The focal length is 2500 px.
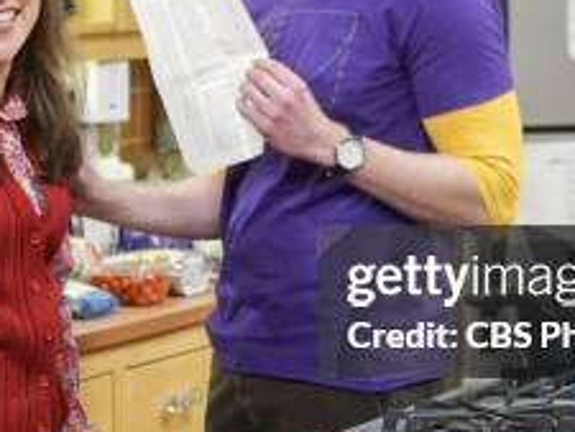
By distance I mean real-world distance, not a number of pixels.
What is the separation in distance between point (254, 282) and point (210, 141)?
0.62 ft

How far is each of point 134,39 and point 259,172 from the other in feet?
5.24

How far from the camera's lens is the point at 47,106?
10.9ft

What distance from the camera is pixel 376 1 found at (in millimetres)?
3151

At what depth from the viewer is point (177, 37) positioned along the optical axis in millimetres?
3172

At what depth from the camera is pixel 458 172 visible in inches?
123

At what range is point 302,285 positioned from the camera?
3.17 m

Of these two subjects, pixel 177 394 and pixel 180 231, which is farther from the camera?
pixel 177 394

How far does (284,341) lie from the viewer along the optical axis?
319cm

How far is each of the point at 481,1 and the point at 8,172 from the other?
645 mm

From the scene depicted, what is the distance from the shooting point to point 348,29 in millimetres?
3162

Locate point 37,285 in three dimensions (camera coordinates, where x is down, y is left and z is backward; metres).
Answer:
(0.09, 0.33, -3.25)

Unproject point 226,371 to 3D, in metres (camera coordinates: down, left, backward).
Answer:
(0.20, 0.08, -3.26)

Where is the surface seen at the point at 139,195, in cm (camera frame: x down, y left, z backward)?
(-3, 21, -349)

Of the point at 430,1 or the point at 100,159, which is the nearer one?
the point at 430,1

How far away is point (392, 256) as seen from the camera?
125 inches

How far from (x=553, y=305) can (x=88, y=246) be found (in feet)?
6.16

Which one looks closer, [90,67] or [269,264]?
[269,264]

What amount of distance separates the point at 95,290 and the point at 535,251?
5.39 ft

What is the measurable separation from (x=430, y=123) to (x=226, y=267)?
33cm

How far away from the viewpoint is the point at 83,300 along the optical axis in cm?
426
